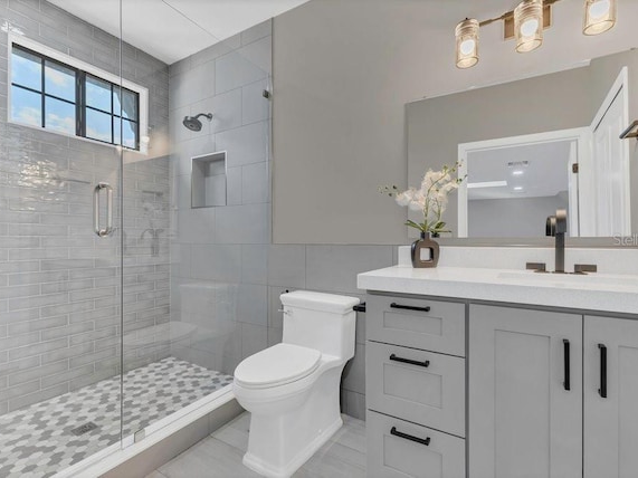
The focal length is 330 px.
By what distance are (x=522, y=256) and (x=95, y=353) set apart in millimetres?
2656

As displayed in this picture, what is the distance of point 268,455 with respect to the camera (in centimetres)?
155

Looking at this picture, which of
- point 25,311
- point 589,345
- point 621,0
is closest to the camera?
point 589,345

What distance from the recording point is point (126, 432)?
1.66m

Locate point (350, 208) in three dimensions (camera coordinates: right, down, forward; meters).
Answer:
(0.19, -0.19, 2.01)

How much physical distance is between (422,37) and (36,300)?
2746 millimetres

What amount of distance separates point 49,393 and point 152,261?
99 centimetres

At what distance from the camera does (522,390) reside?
39.9 inches

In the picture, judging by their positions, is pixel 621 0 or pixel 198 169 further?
pixel 198 169

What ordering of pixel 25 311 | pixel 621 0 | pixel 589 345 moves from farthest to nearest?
pixel 25 311
pixel 621 0
pixel 589 345

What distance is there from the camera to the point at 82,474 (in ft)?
4.43

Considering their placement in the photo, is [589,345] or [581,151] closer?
[589,345]

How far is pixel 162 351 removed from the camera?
220 cm

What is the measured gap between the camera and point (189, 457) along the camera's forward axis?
1.65 m

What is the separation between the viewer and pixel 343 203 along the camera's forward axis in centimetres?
204

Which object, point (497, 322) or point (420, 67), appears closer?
point (497, 322)

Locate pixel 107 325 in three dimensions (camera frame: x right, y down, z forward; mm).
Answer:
(-1477, 606, 2318)

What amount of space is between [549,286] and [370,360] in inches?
26.4

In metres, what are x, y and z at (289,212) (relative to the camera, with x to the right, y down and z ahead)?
(-0.20, -0.18, 2.27)

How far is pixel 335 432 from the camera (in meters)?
1.85

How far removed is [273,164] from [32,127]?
1.45 meters

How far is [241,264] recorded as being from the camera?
2.40m

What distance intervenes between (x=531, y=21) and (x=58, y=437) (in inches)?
120
